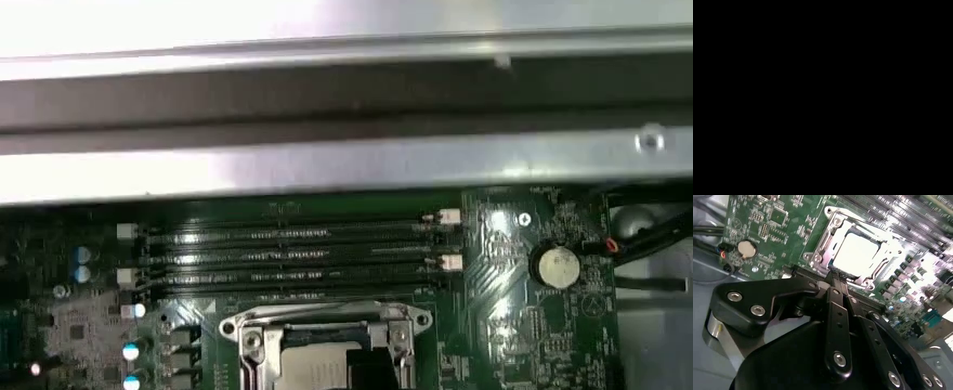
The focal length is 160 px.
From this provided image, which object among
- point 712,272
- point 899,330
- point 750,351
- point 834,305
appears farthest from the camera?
point 899,330

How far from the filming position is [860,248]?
0.583ft

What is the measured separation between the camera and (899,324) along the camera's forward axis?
0.251 m

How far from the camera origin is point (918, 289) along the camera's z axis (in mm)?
215

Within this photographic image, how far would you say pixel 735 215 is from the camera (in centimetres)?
17.1

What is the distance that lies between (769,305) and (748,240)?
136 mm

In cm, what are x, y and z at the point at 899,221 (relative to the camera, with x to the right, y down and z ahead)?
(8.1, -7.4, 16.7)

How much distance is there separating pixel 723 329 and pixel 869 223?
6.41 inches

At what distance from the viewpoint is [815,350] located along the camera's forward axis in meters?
0.070

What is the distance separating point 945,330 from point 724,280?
293 millimetres

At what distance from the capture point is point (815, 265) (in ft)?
0.641

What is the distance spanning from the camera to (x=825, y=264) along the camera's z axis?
192 millimetres

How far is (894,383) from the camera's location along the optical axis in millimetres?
62

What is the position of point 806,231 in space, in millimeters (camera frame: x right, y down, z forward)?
(-17, -66, 177)

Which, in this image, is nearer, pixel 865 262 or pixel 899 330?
pixel 865 262

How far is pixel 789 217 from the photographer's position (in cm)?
17.0

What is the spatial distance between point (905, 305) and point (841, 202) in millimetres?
166

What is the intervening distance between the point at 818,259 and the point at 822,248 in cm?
1.5

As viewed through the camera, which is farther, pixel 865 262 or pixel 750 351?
pixel 865 262

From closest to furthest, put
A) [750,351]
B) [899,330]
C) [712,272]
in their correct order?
[750,351], [712,272], [899,330]

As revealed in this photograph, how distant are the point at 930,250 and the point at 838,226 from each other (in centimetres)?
10.9

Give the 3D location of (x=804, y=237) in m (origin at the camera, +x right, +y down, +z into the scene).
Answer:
(-0.020, -0.061, 0.181)

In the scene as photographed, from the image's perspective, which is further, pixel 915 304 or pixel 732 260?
pixel 915 304
